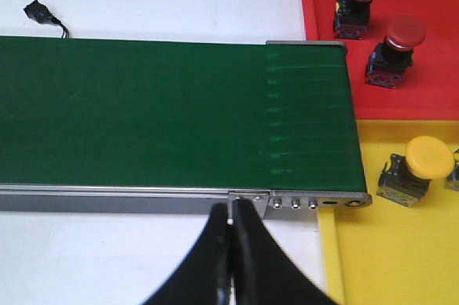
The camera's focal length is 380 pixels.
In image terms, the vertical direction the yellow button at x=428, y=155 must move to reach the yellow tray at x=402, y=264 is down.
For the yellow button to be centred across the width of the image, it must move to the left.
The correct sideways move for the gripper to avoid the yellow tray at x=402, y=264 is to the left.
